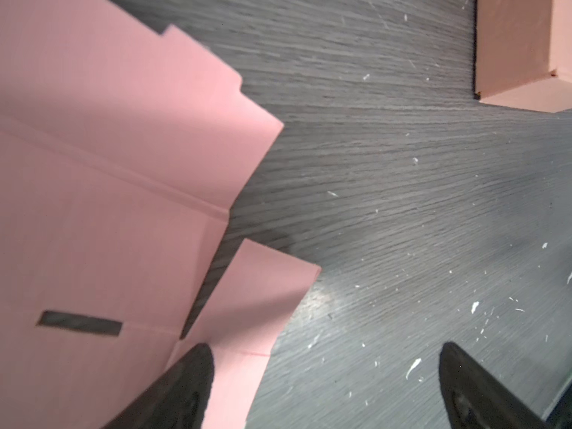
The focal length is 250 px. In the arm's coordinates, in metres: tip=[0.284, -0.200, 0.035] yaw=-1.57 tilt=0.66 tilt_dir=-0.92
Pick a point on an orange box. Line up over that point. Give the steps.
Orange box: at (551, 44)
Spot straight below the gripper: (289, 327)
Gap right in the image ≈ 0.134 m
Gap up in the image ≈ 0.132 m
Image right, in the arm's axes = (cos(yaw), sin(yaw)) = (cos(-1.57), sin(-1.57)) = (0.001, -1.000)
Image up, in the arm's axes = (-sin(yaw), cos(yaw)) = (1.000, 0.001)
Move = gap right · image right + gap up · image up = 0.134 · (0.001, -1.000) + 0.132 · (1.000, 0.001) = (0.132, -0.134) m
New position = tip + move = (0.284, -0.200) + (0.132, -0.134) = (0.416, -0.334) m
Length of the move = √(0.132² + (-0.134)²) = 0.188 m
Lined up to begin with (within 0.02 m)? 0.188 ≥ 0.02, so no
